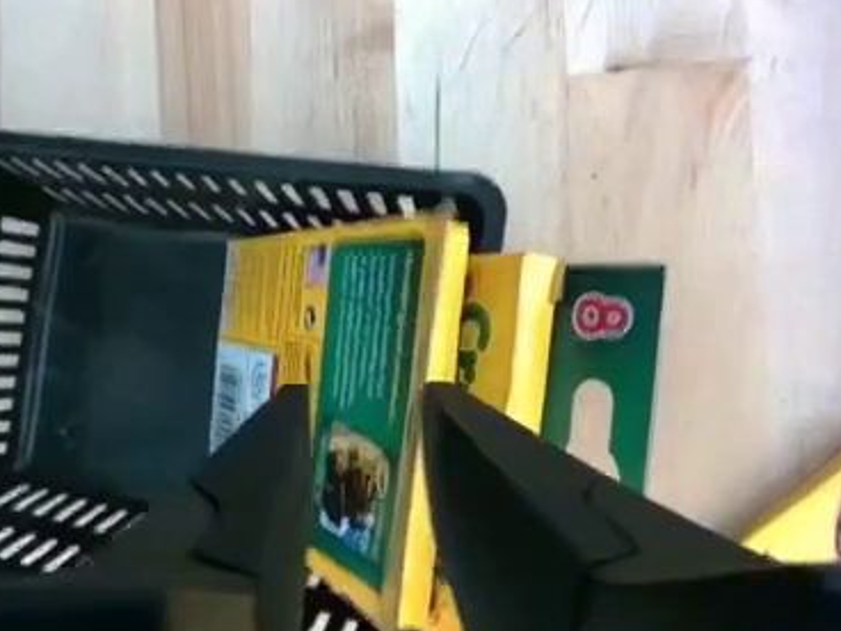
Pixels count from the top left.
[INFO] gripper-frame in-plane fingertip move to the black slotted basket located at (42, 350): left: 9.8 cm and down: 4.3 cm
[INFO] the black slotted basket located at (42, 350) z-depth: 24.0 cm
